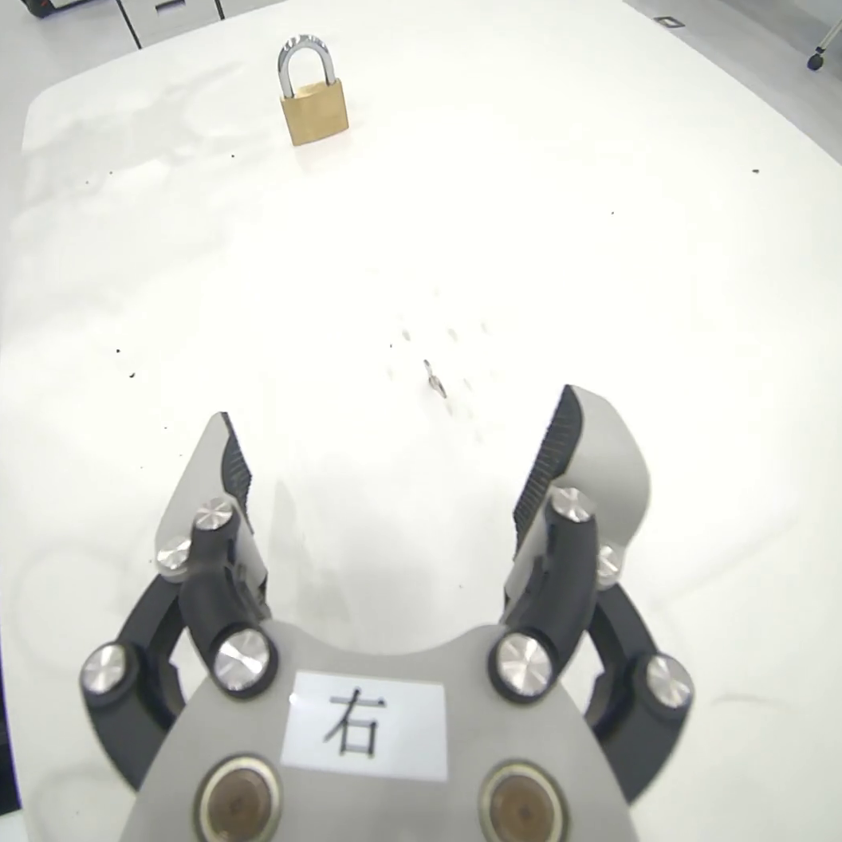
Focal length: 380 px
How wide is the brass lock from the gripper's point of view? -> 1.6 in
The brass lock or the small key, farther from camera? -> The brass lock
